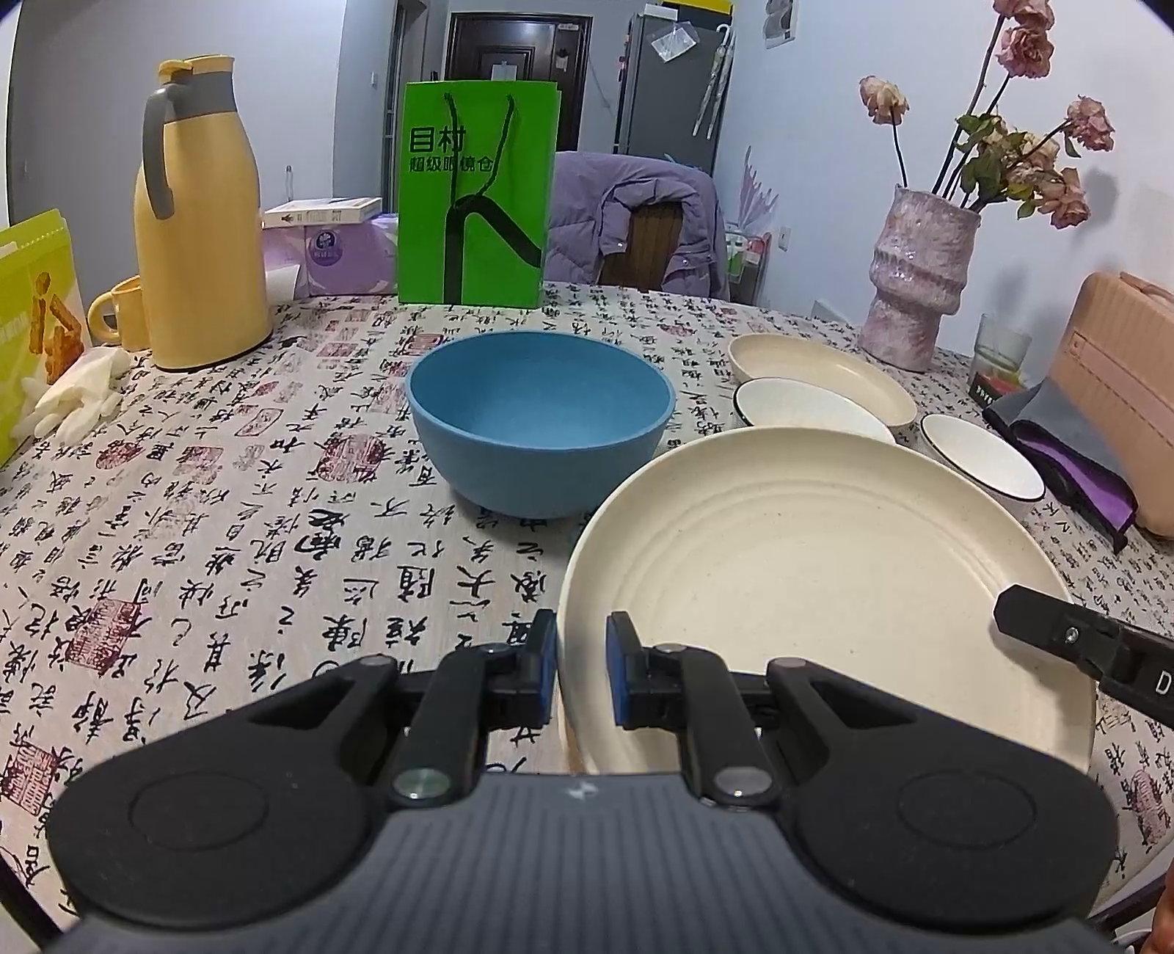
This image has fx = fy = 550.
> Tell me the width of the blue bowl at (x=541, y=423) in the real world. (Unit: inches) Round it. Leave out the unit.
5
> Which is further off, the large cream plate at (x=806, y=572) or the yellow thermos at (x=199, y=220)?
yellow thermos
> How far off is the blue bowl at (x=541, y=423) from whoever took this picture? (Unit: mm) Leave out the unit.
362
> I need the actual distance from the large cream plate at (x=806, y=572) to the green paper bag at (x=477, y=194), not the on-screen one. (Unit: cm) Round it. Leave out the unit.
53
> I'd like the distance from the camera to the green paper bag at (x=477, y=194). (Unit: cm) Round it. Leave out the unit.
53
